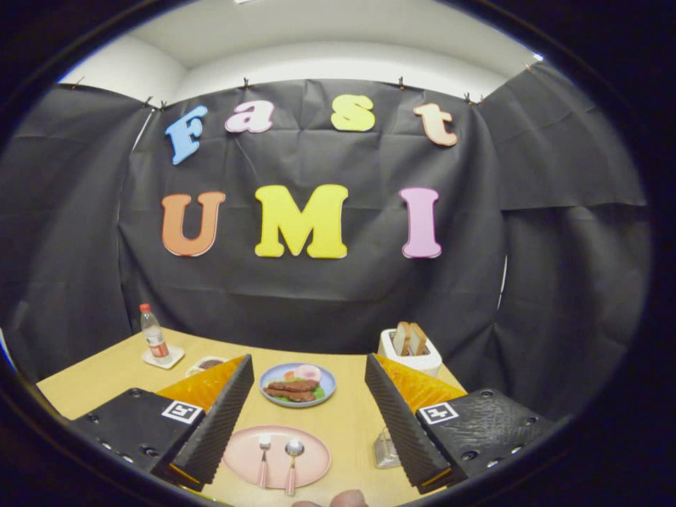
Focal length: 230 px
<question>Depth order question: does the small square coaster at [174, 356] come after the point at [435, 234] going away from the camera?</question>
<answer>nope</answer>
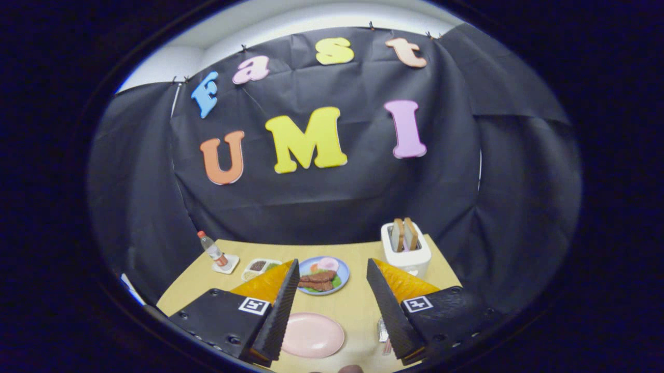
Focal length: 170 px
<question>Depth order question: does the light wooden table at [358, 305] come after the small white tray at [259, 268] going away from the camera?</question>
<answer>nope</answer>
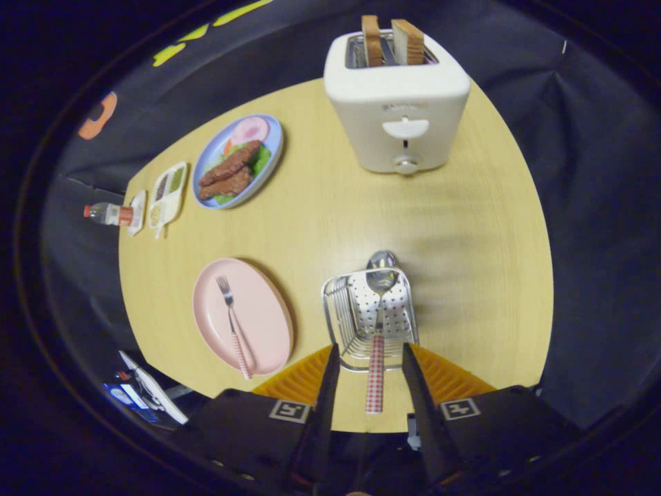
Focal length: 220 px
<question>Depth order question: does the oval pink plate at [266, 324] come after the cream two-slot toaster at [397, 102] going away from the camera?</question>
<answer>yep</answer>
